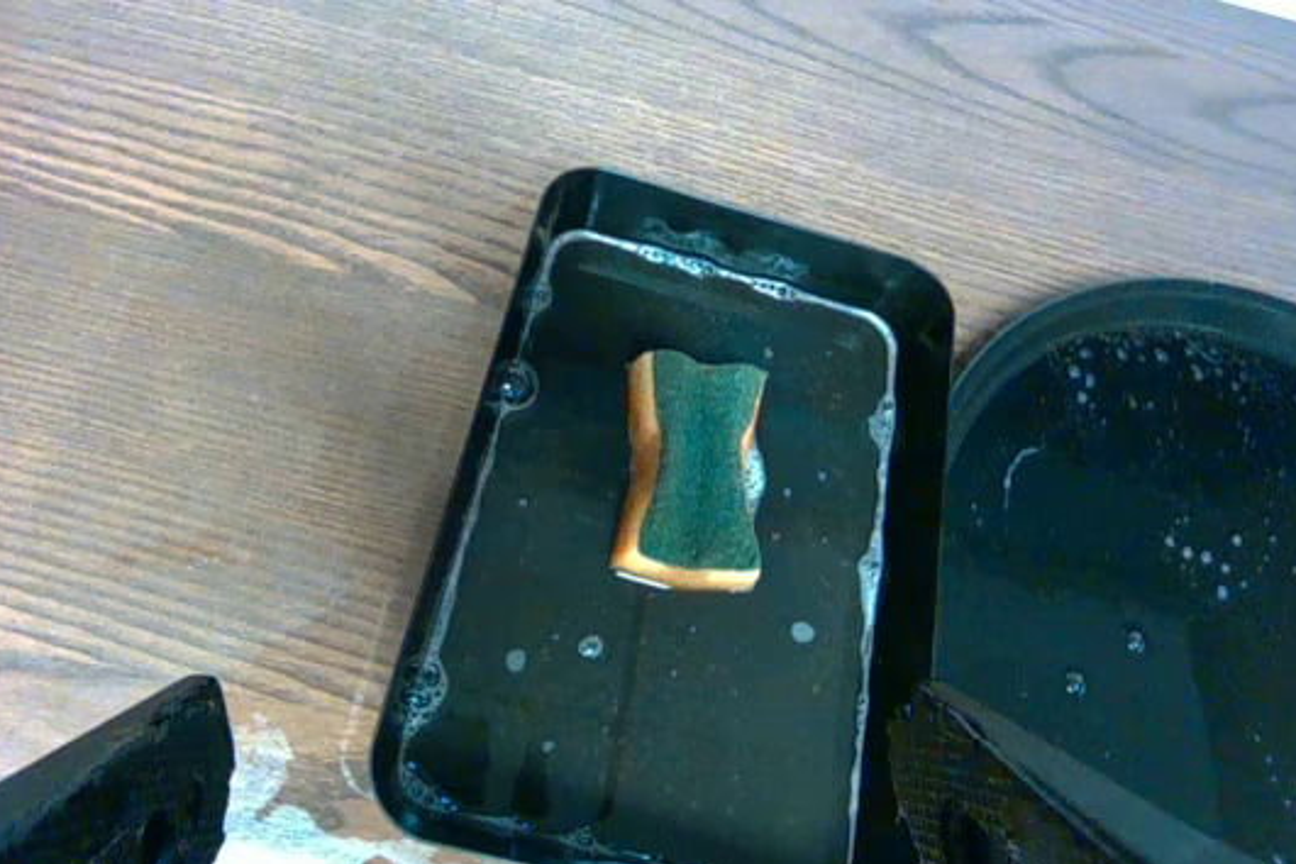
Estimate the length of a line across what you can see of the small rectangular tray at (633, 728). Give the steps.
Real span ≈ 19.1 cm
Opposite edges: (454, 490), (930, 609)
Span in pixels = √((930 - 454)² + (609 - 490)²) = 491 px
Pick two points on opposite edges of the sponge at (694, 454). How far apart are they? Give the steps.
Real span ≈ 9.1 cm
Opposite edges: (684, 589), (702, 365)
Span in pixels = √((702 - 684)² + (589 - 365)²) = 225 px
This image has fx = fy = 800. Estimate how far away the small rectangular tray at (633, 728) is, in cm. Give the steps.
Distance from the camera = focal length × real span / span in pixels = 800 × 19.1 / 491 = 31.1 cm
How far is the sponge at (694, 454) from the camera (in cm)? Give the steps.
Distance from the camera = focal length × real span / span in pixels = 800 × 9.1 / 225 = 32.4 cm
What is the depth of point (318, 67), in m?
0.39
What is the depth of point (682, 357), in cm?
32.3
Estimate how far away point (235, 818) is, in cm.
27.2
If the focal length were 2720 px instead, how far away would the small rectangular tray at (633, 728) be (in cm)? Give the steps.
Distance from the camera = focal length × real span / span in pixels = 2720 × 19.1 / 491 = 105.8 cm
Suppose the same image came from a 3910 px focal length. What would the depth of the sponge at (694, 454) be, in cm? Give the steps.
Distance from the camera = focal length × real span / span in pixels = 3910 × 9.1 / 225 = 158.1 cm
